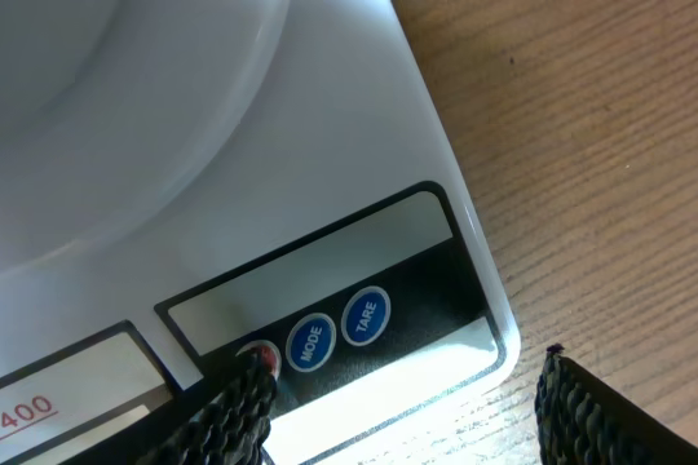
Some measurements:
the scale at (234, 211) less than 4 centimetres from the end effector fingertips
No.

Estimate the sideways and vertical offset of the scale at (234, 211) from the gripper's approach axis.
3.6 centimetres to the left and 3.8 centimetres up.

